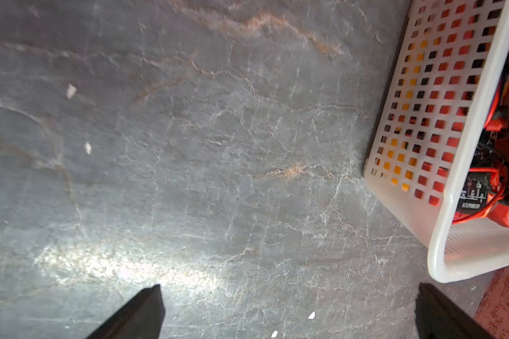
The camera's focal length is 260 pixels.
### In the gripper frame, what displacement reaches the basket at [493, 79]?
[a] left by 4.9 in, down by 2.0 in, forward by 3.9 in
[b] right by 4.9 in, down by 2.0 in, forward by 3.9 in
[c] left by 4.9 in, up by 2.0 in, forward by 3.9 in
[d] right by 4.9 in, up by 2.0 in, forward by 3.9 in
[d] right by 4.9 in, up by 2.0 in, forward by 3.9 in

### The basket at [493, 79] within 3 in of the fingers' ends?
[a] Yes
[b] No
[b] No

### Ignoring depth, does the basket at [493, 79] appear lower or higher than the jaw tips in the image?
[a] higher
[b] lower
[a] higher

